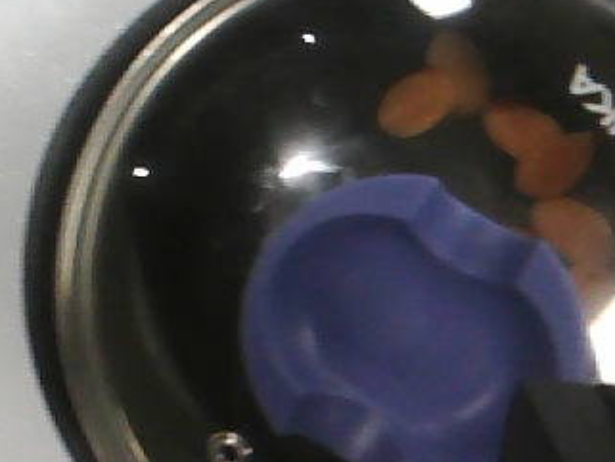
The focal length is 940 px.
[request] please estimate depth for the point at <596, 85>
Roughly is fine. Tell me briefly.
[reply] I'd estimate 215 millimetres.
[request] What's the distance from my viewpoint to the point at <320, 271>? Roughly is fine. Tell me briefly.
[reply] Approximately 182 millimetres.
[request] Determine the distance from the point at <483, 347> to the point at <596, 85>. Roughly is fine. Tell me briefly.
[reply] It comes to 70 millimetres.
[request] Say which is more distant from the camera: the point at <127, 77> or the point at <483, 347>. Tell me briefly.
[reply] The more distant is the point at <127, 77>.
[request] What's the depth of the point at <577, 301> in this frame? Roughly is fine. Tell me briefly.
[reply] 179 millimetres from the camera.
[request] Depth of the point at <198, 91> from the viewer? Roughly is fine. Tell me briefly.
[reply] Approximately 229 millimetres.
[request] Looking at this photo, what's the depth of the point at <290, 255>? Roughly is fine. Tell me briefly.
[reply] 182 millimetres, roughly.
